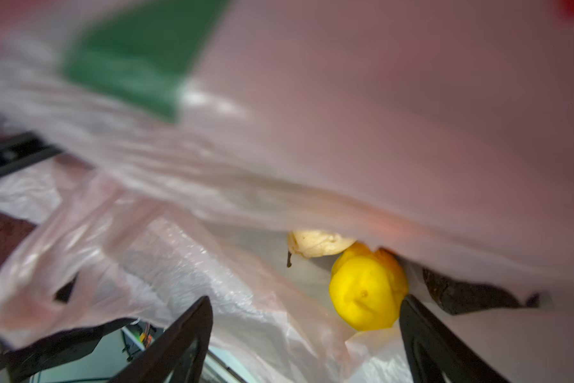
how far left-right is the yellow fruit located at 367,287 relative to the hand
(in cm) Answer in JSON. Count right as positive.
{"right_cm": 5.0}

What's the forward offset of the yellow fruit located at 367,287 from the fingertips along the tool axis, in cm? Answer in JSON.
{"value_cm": 5.0}

